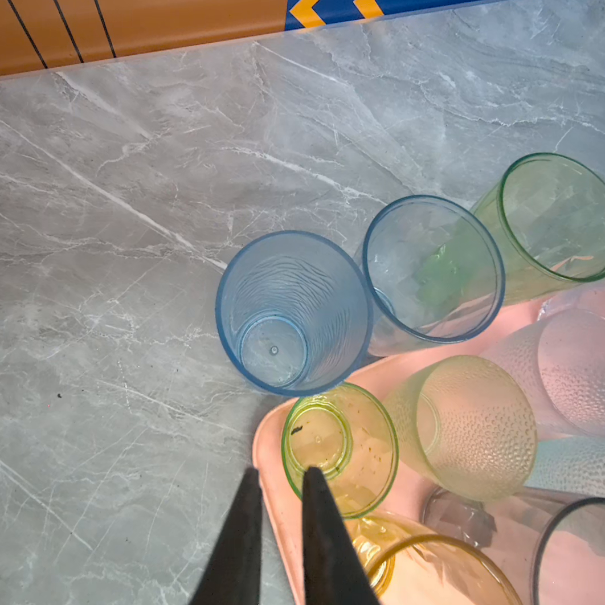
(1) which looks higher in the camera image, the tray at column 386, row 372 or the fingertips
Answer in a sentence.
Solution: In the camera image, the tray at column 386, row 372 appears higher than the fingertips.
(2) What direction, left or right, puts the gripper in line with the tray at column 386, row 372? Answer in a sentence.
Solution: Pretty sure it's right.
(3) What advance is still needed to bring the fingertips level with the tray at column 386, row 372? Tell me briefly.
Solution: 194 mm forward.
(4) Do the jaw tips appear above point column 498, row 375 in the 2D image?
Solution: No.
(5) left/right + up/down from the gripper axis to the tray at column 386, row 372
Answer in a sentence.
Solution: Shift 86 mm right and 132 mm down.
